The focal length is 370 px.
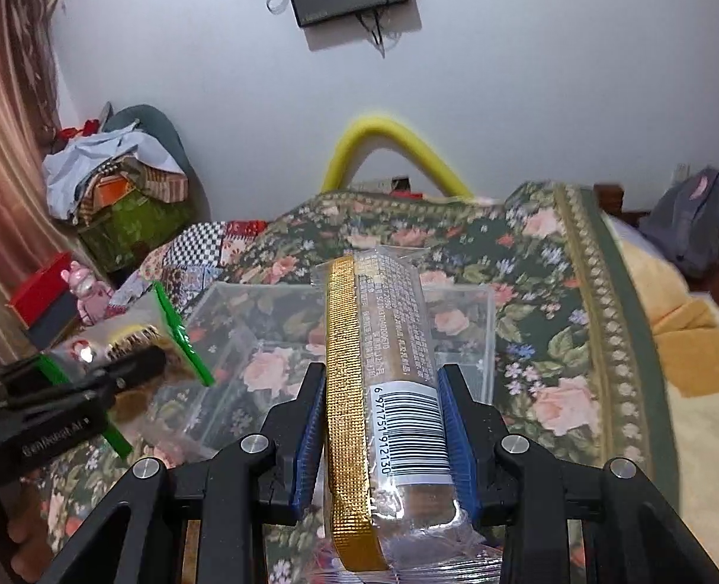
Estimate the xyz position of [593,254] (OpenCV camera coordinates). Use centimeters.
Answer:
(26.5, -4.2, 35.5)

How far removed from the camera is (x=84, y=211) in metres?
1.177

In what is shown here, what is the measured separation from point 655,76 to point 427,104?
0.894 m

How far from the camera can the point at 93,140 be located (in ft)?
4.182

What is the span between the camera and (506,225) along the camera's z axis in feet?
1.507

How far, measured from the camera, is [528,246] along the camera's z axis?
1.362 ft

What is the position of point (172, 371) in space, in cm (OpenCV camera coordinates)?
(-11.8, 5.0, 20.5)

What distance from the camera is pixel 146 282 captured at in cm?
100.9

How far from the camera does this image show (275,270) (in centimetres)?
46.4

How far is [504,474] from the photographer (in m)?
0.068

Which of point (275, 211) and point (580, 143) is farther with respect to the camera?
point (275, 211)

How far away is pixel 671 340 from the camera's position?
22.8cm

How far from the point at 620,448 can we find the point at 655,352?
97 mm

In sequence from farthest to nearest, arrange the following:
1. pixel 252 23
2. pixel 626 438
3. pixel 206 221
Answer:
pixel 206 221, pixel 252 23, pixel 626 438

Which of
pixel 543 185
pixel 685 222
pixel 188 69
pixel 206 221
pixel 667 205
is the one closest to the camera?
pixel 543 185

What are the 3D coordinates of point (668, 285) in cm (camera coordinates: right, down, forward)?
(31.7, -0.6, 27.9)

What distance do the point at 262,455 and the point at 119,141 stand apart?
1737mm

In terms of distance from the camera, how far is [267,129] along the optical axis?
4.483ft

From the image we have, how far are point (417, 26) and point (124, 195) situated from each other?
4.298 feet

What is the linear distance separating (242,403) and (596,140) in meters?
1.399

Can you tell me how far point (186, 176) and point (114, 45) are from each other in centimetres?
85.9

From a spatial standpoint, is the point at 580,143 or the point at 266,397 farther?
the point at 580,143

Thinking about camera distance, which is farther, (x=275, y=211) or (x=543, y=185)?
(x=275, y=211)
